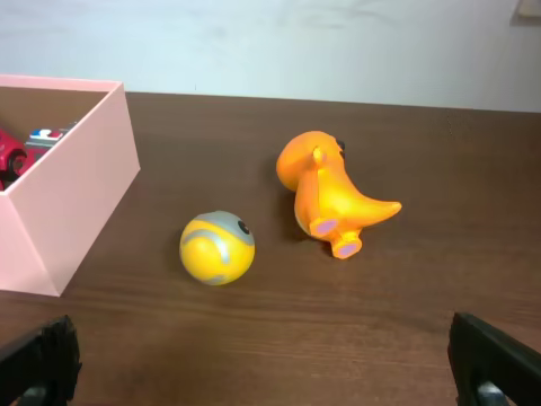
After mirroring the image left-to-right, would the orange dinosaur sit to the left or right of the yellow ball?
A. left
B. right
A
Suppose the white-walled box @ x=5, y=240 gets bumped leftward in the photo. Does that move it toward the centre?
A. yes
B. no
B
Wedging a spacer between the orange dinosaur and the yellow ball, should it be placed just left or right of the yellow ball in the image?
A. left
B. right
B
